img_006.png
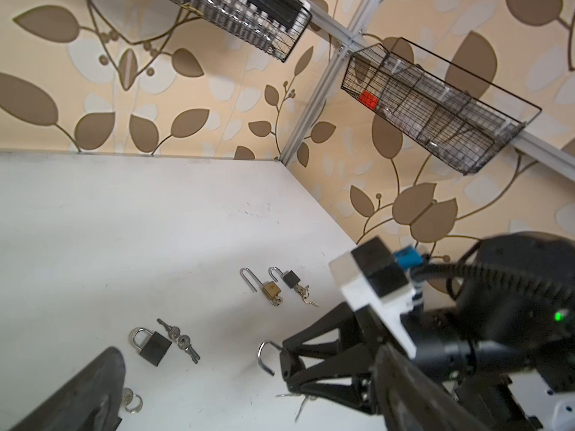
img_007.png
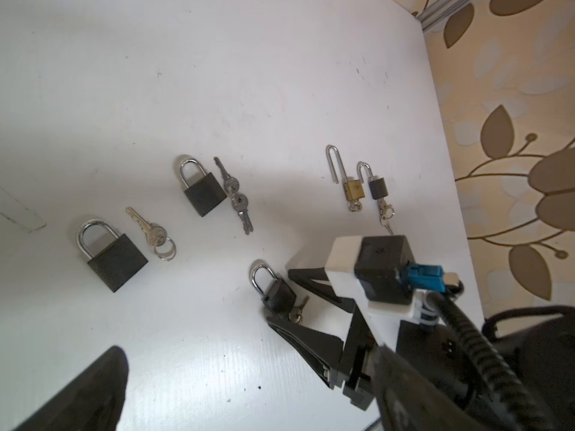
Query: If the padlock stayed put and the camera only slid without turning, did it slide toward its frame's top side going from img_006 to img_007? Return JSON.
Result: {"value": "no"}
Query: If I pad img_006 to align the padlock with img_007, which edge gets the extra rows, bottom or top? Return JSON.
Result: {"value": "bottom"}
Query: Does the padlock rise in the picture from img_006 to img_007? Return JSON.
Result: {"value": "yes"}
